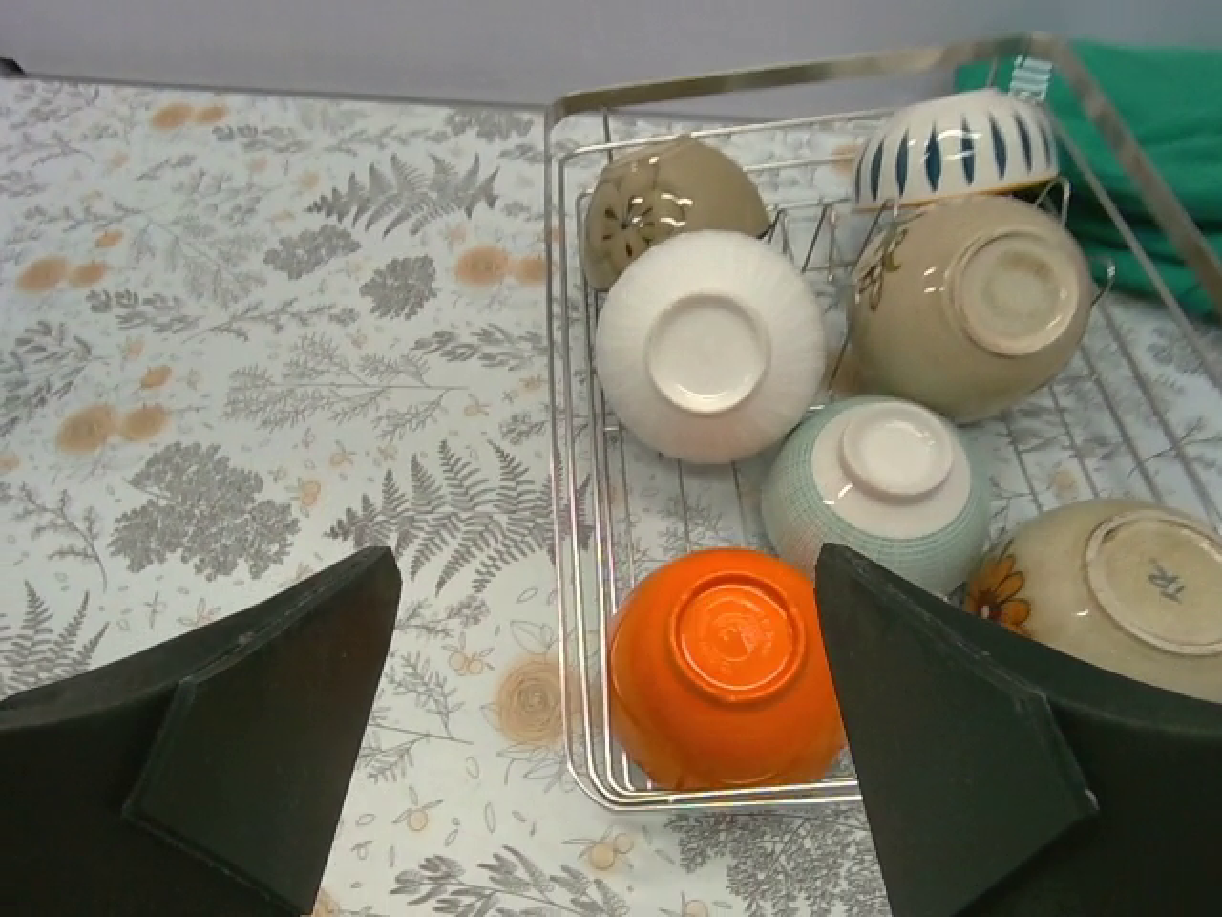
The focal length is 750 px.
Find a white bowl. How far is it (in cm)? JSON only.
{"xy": [711, 354], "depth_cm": 33.1}
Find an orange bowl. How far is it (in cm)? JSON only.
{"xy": [722, 698], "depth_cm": 28.6}
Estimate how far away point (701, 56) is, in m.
0.591
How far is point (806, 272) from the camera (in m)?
0.506
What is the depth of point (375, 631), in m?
0.134
